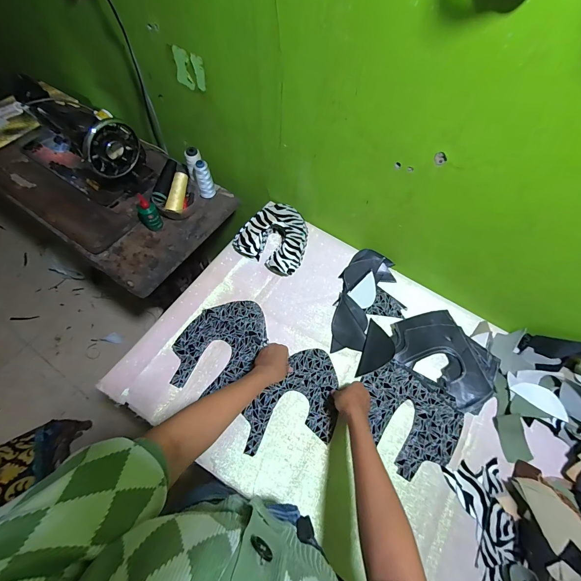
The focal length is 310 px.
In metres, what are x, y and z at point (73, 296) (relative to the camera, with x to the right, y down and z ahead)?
(-1.080, 0.026, 1.543)

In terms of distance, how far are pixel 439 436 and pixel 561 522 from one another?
0.201m

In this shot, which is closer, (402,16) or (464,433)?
(402,16)

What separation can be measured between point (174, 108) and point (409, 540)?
3.392ft

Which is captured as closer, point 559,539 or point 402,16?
point 402,16

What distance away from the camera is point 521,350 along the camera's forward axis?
688 mm

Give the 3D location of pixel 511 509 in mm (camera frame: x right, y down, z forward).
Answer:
(406, 400, 582)

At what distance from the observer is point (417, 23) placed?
38.9cm

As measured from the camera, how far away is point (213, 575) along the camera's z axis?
0.754ft

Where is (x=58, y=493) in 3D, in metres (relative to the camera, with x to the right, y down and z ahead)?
(-0.178, 0.155, 0.245)

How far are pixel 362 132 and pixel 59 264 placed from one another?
161.5 cm

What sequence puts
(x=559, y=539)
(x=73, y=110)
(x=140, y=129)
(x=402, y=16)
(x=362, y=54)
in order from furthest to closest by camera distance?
(x=140, y=129) → (x=73, y=110) → (x=559, y=539) → (x=362, y=54) → (x=402, y=16)

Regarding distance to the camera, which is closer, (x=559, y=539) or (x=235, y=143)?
(x=559, y=539)

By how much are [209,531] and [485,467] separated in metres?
0.594

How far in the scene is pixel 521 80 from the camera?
0.379 metres

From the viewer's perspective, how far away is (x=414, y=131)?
1.661ft

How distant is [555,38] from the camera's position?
0.332 meters

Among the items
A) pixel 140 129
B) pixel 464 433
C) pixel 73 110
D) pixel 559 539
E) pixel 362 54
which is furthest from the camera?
pixel 140 129

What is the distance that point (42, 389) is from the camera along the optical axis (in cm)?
140.5

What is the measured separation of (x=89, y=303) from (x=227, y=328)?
1.212 metres

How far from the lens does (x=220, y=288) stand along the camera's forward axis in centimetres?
75.4

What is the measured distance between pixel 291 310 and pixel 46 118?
82.5 centimetres

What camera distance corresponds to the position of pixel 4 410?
136.8cm
